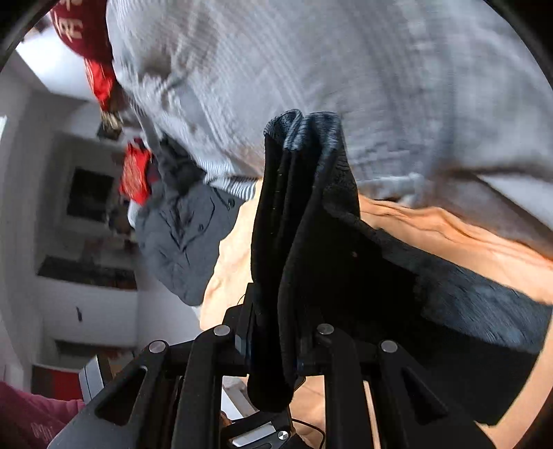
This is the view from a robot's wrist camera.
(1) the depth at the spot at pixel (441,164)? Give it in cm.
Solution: 14.6 centimetres.
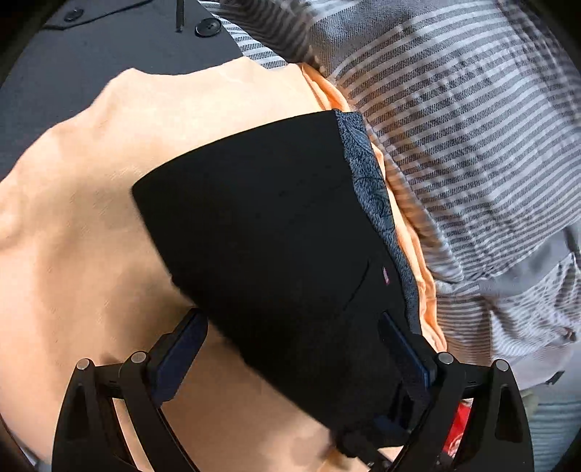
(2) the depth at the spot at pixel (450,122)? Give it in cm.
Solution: 14.6 centimetres.
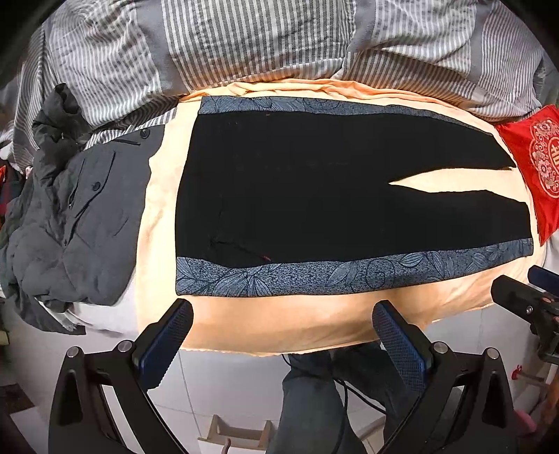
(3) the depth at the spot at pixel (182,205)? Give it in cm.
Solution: 28.9 centimetres.
